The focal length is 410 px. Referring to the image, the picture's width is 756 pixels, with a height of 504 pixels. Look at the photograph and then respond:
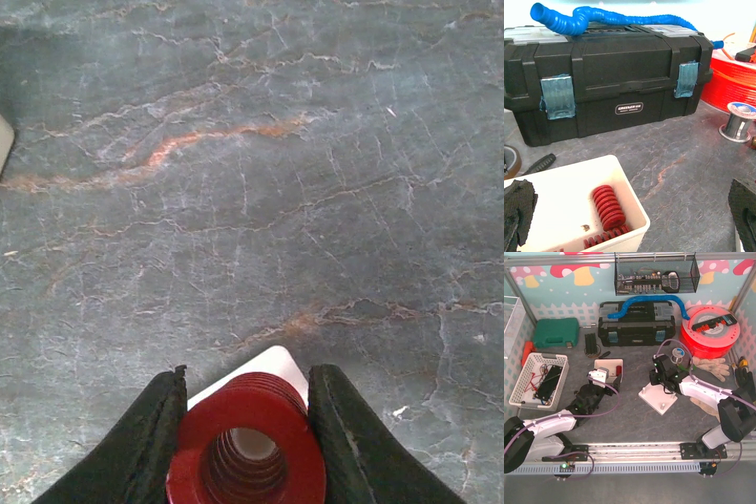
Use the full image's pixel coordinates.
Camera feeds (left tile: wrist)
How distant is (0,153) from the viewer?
207 mm

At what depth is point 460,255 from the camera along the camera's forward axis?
0.188 m

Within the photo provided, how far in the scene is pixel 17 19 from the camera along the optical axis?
242 millimetres

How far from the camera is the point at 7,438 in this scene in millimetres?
182

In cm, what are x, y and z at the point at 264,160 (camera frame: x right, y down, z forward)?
(0.6, -4.6, 20.6)

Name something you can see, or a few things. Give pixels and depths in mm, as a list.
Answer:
- tabletop [321,189]: 200 mm
- large spring [247,412]: 84 mm

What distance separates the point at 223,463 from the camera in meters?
0.093

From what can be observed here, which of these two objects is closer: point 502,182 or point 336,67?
point 502,182

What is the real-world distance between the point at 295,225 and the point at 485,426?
0.116m

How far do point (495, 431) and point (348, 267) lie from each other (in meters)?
0.089

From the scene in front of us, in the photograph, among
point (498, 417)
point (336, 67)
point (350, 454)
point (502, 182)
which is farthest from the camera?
point (336, 67)

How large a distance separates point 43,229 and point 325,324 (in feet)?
0.489

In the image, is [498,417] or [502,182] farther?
[502,182]

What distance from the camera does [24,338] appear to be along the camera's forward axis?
0.631 feet

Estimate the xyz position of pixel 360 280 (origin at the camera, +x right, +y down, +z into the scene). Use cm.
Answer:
(4.9, 1.3, 18.8)

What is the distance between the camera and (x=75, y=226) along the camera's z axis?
0.205m

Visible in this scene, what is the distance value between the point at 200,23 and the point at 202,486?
232 millimetres

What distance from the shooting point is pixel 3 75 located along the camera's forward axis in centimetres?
23.2
